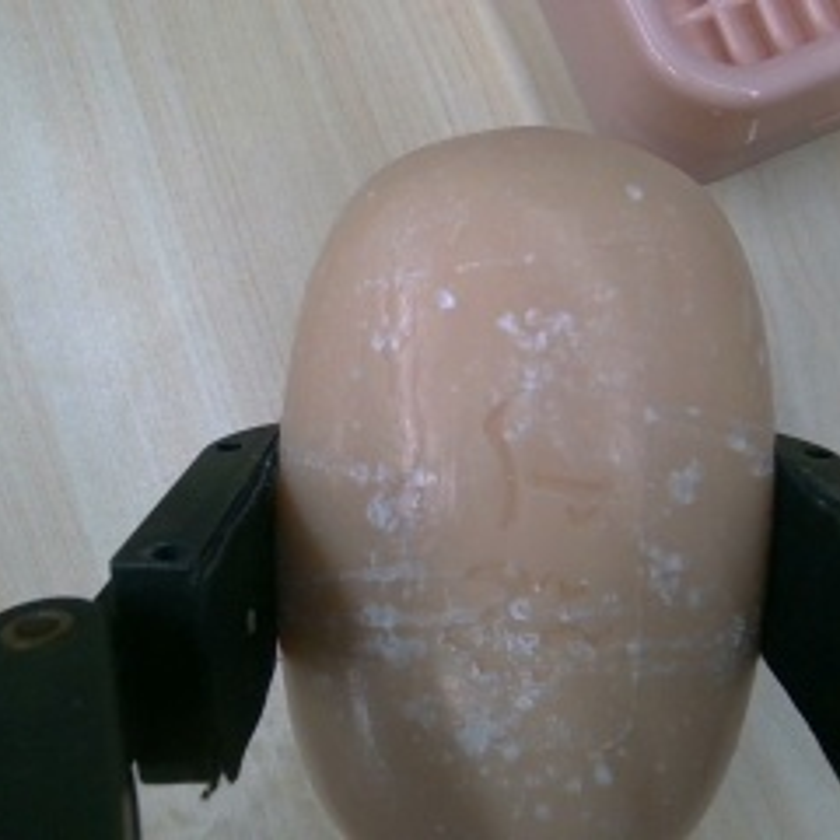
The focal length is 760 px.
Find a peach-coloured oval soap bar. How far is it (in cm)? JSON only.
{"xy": [526, 481], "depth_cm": 7.1}
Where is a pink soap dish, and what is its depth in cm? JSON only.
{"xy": [719, 78], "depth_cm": 13.1}
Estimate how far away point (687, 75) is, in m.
0.13
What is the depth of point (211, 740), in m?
0.07
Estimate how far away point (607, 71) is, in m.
0.15
